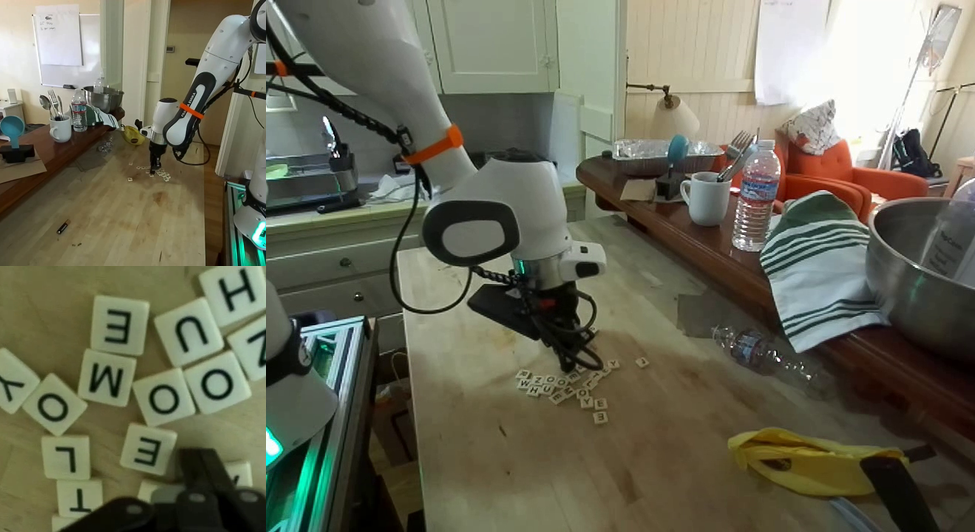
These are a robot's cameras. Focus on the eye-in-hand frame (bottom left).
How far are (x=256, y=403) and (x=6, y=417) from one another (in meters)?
0.095

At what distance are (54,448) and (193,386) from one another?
0.059m

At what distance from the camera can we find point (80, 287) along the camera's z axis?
0.508 feet

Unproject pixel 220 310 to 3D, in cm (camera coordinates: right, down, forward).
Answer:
(2.9, -2.9, 15.1)

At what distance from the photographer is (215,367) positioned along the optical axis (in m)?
0.157

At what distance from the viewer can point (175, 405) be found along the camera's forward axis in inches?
6.43

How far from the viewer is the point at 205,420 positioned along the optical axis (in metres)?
0.169

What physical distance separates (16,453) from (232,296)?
4.00 inches

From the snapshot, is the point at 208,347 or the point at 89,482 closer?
the point at 208,347

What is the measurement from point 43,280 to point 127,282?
29mm

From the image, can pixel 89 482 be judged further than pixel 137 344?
Yes

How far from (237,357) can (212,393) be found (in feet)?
0.049

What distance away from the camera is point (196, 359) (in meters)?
0.159

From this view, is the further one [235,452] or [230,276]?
[235,452]

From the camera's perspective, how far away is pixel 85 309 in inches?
6.19

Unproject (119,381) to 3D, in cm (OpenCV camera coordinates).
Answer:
(-0.5, -0.6, 16.1)

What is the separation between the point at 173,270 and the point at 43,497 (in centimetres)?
10.4

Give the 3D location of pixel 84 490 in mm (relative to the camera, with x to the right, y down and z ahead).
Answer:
(-20, 37, 178)

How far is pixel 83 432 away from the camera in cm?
17.4

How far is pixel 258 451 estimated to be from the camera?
17.2 cm

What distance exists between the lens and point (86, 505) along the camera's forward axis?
7.13 inches
